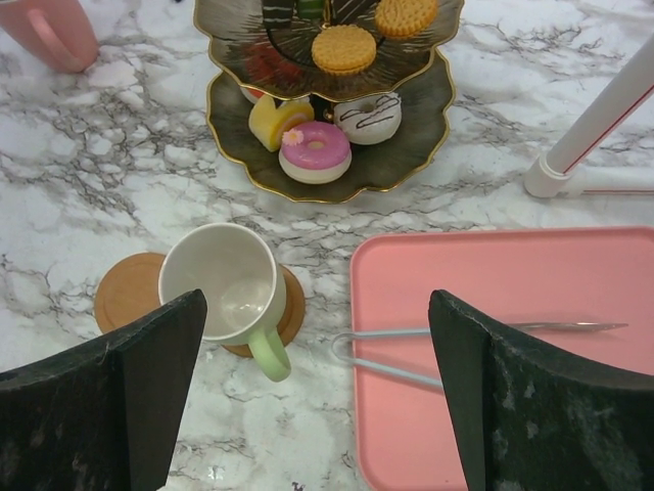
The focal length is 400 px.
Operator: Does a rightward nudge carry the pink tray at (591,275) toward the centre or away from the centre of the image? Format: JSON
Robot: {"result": "away from the centre"}
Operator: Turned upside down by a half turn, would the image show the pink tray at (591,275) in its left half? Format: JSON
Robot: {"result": "yes"}
